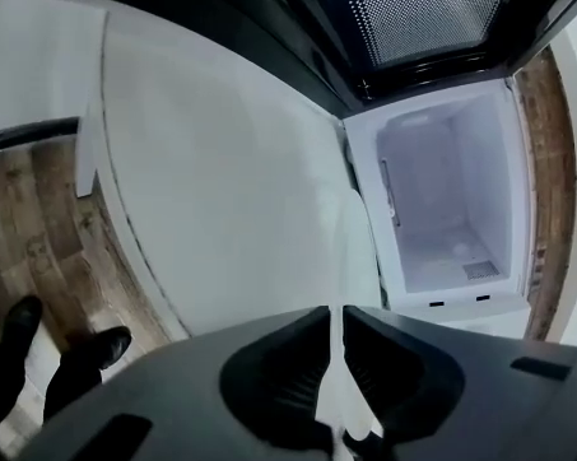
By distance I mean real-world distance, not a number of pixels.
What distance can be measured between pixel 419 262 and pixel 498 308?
170 mm

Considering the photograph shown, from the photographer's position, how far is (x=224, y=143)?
0.095 m

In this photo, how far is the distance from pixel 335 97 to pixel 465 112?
28.3 cm

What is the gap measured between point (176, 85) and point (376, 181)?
0.248m

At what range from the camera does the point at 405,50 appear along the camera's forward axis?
10.2cm

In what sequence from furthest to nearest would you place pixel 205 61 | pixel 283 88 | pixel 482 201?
pixel 482 201
pixel 283 88
pixel 205 61

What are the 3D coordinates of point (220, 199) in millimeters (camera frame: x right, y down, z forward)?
(-33, -14, 93)

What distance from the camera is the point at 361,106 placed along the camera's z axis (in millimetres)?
184

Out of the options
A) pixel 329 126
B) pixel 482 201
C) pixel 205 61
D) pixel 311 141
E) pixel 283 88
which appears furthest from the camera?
pixel 482 201

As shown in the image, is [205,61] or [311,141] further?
[311,141]

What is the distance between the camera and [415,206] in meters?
0.439

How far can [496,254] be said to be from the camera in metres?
0.212

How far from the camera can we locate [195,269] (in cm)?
8.0

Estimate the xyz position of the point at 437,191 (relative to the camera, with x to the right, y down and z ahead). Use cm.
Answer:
(38.1, -9.7, 39.3)

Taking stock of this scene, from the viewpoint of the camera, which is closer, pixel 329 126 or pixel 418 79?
pixel 418 79

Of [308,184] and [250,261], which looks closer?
[250,261]

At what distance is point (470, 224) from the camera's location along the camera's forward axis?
330mm

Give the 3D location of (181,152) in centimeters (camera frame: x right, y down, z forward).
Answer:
(-4.6, -3.2, 7.6)

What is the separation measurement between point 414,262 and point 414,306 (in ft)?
0.315

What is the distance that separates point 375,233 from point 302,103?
8.20 inches

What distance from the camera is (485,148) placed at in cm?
18.2

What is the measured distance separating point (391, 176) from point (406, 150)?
79 millimetres

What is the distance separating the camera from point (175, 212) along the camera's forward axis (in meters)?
0.074
